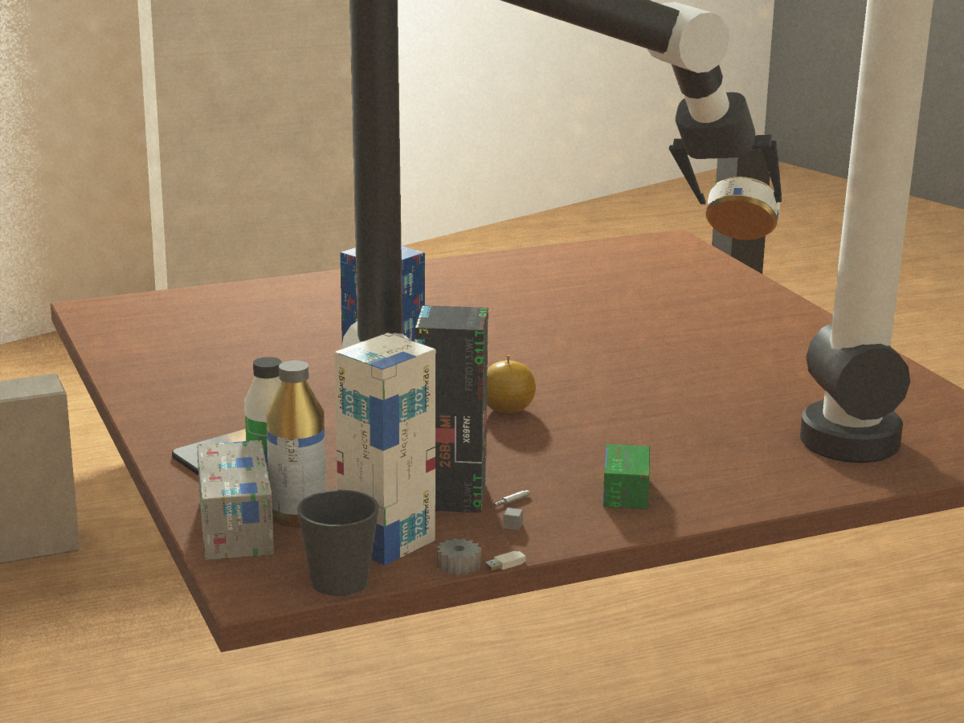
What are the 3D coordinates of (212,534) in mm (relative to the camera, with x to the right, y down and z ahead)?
(-268, 172, 1682)

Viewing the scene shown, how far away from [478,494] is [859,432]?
0.454 meters

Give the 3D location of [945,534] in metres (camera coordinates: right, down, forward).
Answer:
(0.880, 0.329, 3.221)

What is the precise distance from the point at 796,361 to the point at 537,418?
39.9cm

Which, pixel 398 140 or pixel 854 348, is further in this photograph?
pixel 854 348

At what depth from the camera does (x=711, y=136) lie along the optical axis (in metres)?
1.877

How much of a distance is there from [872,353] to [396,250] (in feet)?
1.785

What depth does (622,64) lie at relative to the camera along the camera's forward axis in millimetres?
5242

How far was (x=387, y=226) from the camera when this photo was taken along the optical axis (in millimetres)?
1769

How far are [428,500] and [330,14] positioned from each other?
1.719m

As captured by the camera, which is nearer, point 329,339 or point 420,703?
point 329,339

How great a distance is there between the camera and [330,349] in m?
2.237

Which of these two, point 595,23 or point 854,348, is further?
point 854,348

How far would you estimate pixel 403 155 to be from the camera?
4759 mm

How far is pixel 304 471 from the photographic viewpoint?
5.702 feet

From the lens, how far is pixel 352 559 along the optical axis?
1.610m

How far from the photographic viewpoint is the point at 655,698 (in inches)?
105.63
